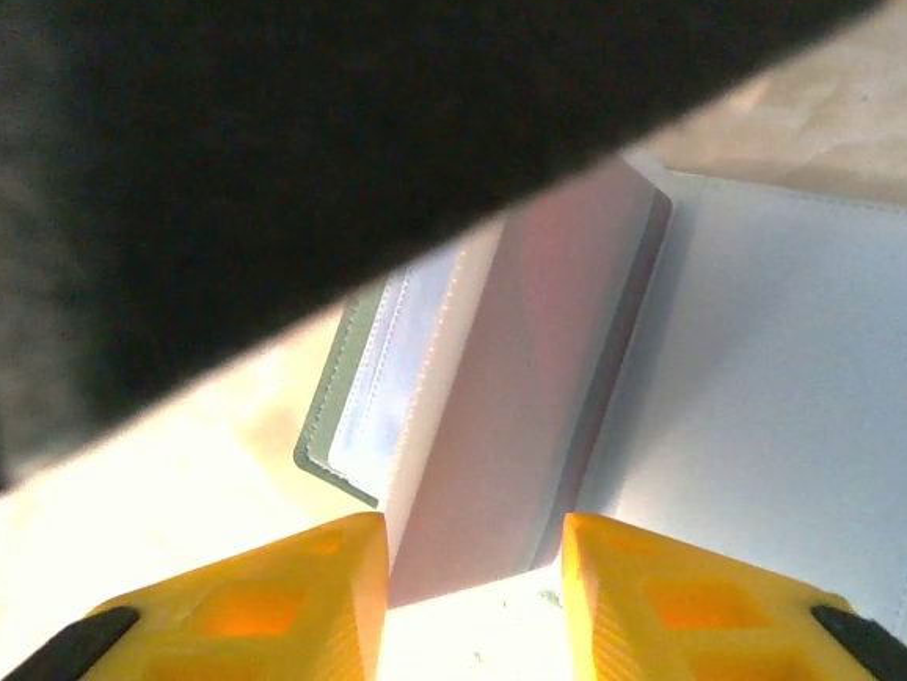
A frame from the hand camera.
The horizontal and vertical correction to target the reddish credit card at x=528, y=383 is 0.4 in right and 0.4 in up.
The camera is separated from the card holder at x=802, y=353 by 4.7 in.
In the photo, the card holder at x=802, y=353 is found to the right of the gripper.
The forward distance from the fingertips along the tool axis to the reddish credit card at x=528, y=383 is 1.2 in.
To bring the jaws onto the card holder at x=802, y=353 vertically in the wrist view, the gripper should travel 0.5 in up.
